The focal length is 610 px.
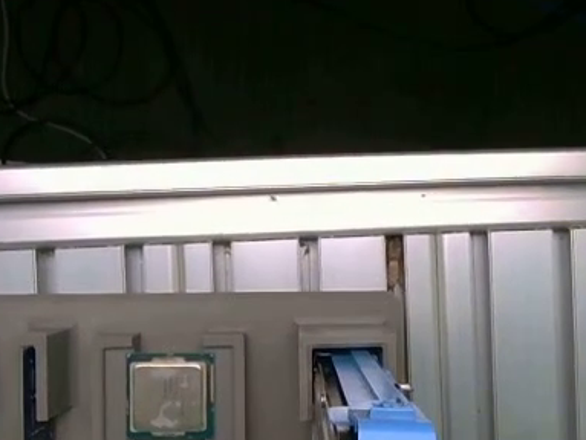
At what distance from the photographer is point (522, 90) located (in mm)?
1112

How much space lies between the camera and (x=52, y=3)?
3.771ft

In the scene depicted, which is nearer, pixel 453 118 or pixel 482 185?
pixel 482 185

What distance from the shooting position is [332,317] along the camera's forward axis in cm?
26.8

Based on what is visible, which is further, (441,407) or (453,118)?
(453,118)

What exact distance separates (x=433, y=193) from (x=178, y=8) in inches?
38.24

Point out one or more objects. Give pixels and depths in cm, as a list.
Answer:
- grey tray (271,320): 26.9 cm
- disk (384,434): 12.3 cm
- square chip (170,397): 25.6 cm

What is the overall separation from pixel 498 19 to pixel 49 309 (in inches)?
41.81

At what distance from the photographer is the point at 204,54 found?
44.48 inches

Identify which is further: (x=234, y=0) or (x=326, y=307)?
(x=234, y=0)

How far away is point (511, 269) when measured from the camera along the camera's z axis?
276 millimetres

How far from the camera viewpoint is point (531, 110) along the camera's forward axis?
111.0 centimetres

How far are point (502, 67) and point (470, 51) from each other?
0.224 ft

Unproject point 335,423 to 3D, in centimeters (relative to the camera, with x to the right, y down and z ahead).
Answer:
(1.0, 5.0, 14.5)

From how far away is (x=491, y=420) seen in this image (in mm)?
272

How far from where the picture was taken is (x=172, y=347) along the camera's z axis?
266 mm

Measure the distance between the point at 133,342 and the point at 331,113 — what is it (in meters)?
0.901

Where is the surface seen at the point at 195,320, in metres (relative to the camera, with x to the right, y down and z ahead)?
(-0.043, 0.044, 0.269)
